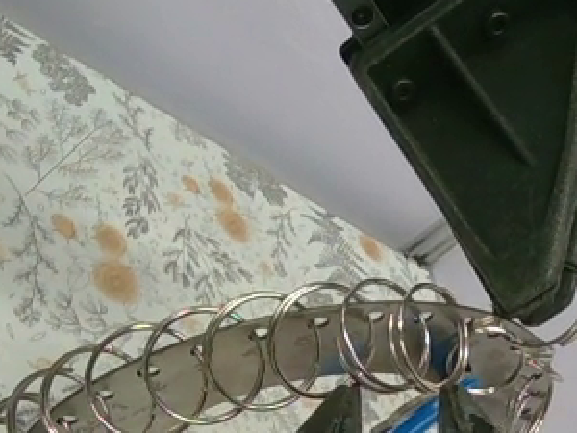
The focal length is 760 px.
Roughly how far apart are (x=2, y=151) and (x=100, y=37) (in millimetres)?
240

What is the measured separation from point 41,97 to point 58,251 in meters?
0.161

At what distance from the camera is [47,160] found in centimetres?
62.8

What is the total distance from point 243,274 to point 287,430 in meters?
0.161

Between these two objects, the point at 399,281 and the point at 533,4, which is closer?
the point at 533,4

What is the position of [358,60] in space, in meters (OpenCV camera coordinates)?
(0.019, -0.041, 0.204)

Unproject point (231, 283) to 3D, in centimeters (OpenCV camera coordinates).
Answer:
(-5.0, 6.2, 69.5)

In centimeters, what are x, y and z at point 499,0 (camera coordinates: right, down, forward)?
(5.4, -5.5, 19.5)

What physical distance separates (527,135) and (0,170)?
1.595 ft

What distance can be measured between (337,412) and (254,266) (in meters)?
0.614

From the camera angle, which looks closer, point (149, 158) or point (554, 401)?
point (149, 158)

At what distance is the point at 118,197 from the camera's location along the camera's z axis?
2.167ft

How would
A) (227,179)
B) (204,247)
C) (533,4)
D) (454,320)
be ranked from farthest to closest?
(227,179), (204,247), (533,4), (454,320)

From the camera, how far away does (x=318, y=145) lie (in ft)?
3.057

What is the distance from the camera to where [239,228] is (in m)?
0.760

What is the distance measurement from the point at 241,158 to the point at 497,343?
0.696m

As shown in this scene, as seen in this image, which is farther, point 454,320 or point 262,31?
point 262,31

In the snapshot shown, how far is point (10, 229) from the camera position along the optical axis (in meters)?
0.557

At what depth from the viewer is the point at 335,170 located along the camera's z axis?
0.962 metres

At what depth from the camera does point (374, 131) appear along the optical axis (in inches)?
36.52

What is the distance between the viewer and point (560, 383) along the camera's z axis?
817 millimetres

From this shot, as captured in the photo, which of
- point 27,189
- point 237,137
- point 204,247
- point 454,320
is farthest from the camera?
point 237,137

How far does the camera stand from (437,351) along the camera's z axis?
15.5 cm
